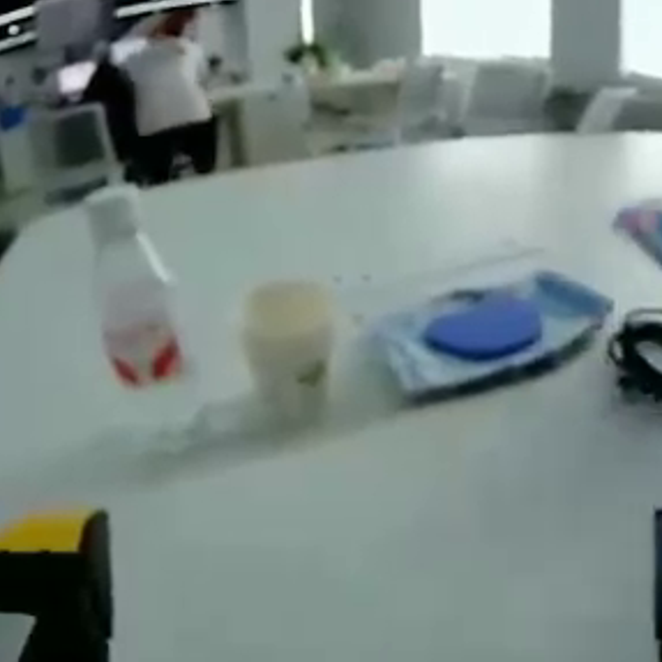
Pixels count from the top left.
If someone who confuses left with right were asked to point at the object on the right here, which would they point at, the cup or the bottle @ (141, 349)? The bottle.
Asked to hand over the left-hand one of the two as seen in the picture, which would you give, the bottle @ (141, 349) or the cup? The bottle.
